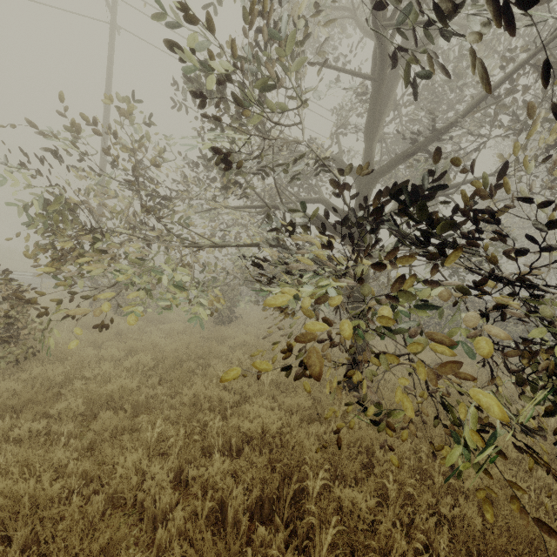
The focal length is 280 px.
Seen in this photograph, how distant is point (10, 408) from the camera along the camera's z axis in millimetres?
4703

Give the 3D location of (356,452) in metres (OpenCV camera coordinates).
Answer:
(1.17, 2.62, 4.20)

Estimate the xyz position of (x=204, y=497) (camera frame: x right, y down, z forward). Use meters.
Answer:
(-0.80, 2.35, 3.00)

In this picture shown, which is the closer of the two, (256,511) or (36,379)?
(256,511)

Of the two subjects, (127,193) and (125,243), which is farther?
(127,193)

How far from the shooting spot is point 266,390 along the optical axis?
21.2 ft

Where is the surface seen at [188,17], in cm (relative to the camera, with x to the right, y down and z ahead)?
(-75, -218, 232)

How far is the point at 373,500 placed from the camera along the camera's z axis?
336 cm

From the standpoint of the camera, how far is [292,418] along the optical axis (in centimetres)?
520

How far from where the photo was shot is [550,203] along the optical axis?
162 centimetres

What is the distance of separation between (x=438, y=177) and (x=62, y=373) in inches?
290

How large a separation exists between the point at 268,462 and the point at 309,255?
2.82 meters

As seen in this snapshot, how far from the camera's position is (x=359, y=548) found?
112 inches

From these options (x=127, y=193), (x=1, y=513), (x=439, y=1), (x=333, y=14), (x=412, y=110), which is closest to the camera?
(x=439, y=1)

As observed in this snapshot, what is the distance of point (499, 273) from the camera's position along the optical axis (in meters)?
2.47

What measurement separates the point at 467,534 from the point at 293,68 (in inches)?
219

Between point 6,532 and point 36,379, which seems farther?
point 36,379

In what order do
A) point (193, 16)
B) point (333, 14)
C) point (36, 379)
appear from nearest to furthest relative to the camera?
point (193, 16) < point (36, 379) < point (333, 14)

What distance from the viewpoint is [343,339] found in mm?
2771

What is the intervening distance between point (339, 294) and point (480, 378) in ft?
31.5

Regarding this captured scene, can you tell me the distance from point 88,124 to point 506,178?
534 centimetres

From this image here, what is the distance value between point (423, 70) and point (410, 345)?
2.15m
